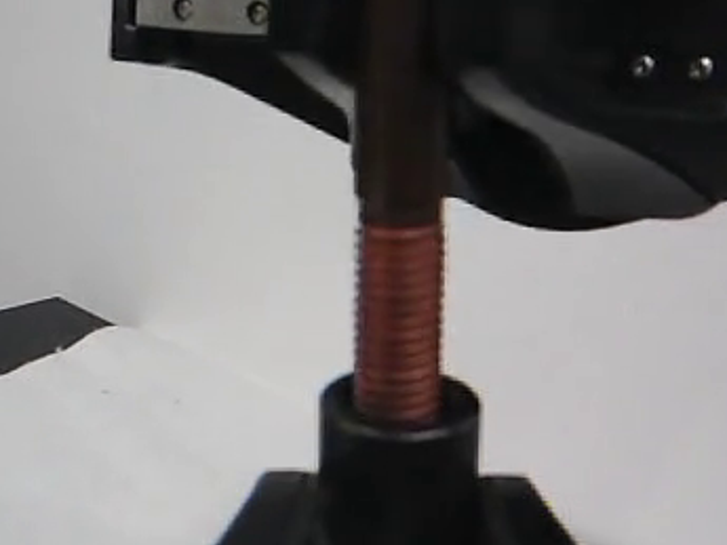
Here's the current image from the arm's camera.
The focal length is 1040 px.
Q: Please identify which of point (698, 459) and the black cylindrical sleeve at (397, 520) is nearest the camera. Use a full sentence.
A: Comparing point (698, 459) and the black cylindrical sleeve at (397, 520), the smaller distance from the camera belongs to the black cylindrical sleeve at (397, 520).
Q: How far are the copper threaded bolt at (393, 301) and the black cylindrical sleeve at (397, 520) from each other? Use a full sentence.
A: The black cylindrical sleeve at (397, 520) lies at a distance from the copper threaded bolt at (393, 301) of about 22 mm.
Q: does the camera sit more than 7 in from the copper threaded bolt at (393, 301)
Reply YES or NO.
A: NO
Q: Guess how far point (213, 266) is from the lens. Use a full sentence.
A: From where the picture was taken, point (213, 266) is about 818 mm away.
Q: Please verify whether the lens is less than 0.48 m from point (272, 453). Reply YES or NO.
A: NO
